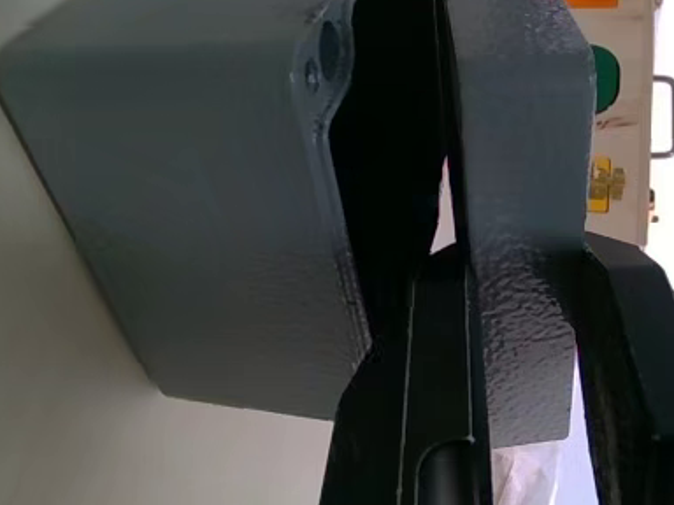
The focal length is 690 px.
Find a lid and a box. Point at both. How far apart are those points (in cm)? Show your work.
Lid: pixel (516, 116), depth ≈ 8.3 cm
Box: pixel (202, 153), depth ≈ 8.2 cm
Gap across the image ≈ 3.8 cm
Depth gap = 8.3 − 8.2 = 0.1 cm
Distance = √(gap across the image² + depth gap²) = √(3.8² + 0.1²) = 3.8 cm
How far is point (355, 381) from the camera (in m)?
0.073
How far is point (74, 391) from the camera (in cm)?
9.8
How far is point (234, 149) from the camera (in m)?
0.081
